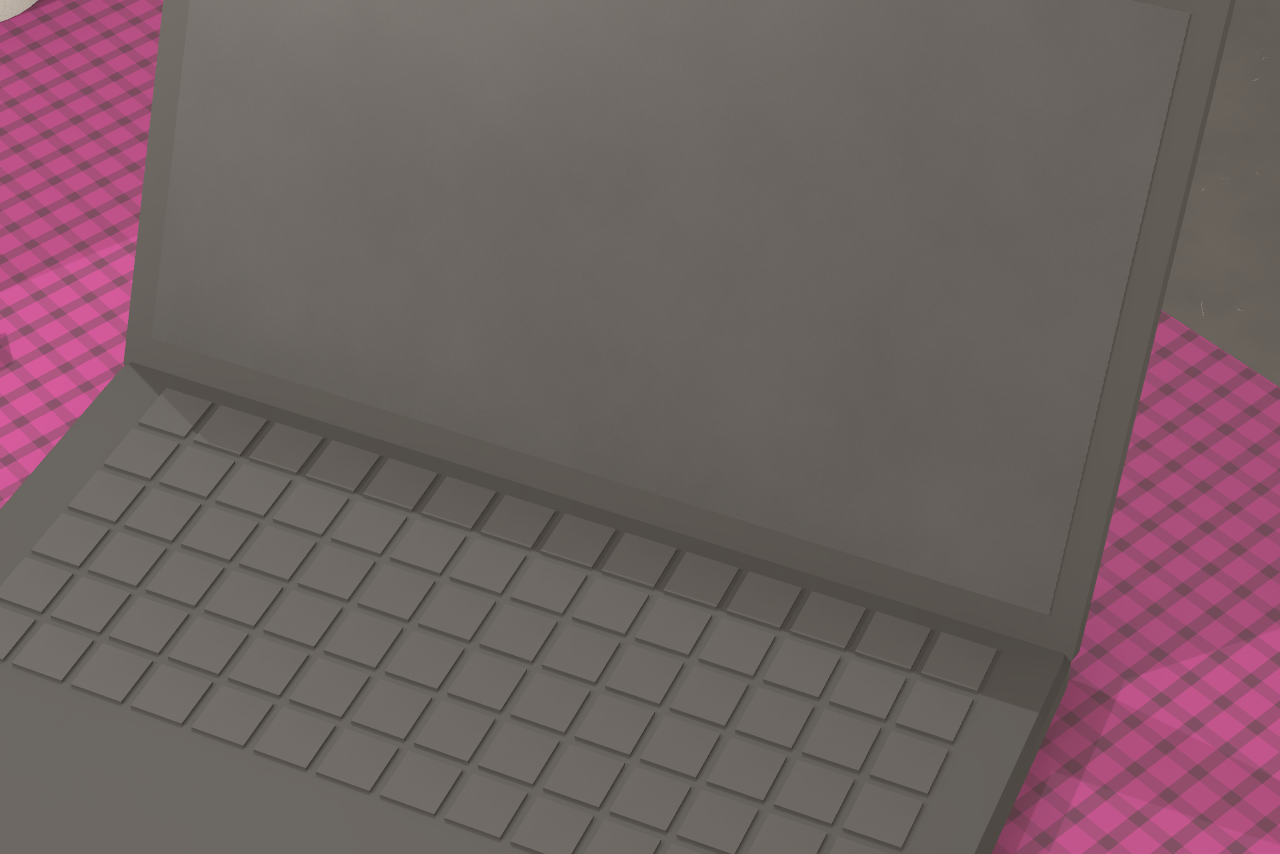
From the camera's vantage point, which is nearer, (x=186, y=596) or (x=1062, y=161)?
(x=1062, y=161)

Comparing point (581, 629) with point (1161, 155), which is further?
point (581, 629)

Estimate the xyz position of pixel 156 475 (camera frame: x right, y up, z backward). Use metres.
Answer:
(-0.141, -0.014, -0.815)

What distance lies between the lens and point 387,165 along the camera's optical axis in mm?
799

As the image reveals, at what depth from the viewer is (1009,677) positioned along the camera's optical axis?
752 millimetres

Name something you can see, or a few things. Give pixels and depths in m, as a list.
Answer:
- laptop [600,426]: 0.794 m

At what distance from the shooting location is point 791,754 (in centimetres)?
73.4

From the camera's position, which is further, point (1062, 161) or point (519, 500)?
point (519, 500)

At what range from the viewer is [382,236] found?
2.642 feet

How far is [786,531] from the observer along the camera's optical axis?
779mm

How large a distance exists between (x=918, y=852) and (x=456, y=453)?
0.19m

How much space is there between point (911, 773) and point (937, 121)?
0.559 feet

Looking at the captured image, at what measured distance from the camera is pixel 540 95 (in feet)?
2.54

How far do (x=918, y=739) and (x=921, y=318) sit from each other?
112 millimetres

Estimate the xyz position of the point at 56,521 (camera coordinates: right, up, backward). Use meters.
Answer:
(-0.167, -0.027, -0.801)

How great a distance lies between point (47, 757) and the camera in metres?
0.74

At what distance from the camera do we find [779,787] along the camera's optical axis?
726mm

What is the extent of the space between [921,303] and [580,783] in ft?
0.51
